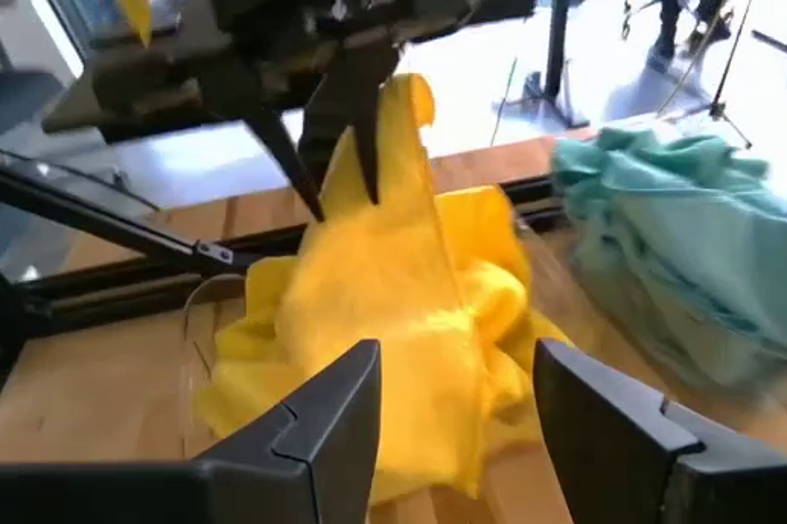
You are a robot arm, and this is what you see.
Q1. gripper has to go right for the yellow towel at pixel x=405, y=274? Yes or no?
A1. no

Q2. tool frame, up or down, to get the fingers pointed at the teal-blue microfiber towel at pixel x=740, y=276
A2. down

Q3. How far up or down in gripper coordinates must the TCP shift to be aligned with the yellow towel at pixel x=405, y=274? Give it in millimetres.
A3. down: 38 mm

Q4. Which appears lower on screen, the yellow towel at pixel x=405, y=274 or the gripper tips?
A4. the gripper tips

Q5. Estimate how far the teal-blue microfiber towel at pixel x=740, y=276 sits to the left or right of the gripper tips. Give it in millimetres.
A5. right: 191 mm

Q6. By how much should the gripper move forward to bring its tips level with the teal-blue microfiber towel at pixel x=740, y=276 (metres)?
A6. around 0.191 m

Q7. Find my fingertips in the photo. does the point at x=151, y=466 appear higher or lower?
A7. lower

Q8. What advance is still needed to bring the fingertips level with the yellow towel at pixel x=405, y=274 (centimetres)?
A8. around 15.4 cm

